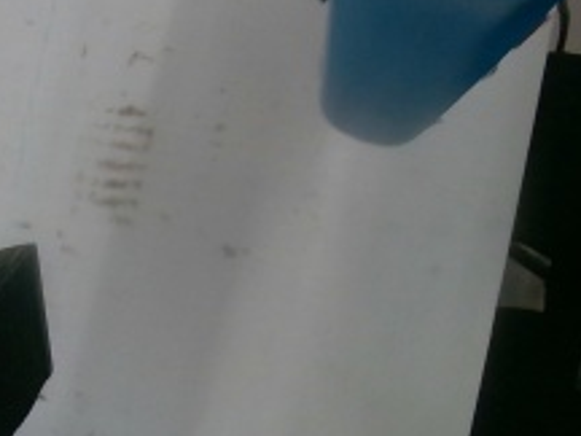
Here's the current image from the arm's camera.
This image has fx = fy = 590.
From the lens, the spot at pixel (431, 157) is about 359mm away.
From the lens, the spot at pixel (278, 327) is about 349mm away.
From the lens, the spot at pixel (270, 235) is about 351mm away.
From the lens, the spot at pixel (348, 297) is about 352mm away.
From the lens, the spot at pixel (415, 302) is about 354mm away.
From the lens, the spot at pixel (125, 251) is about 346mm away.
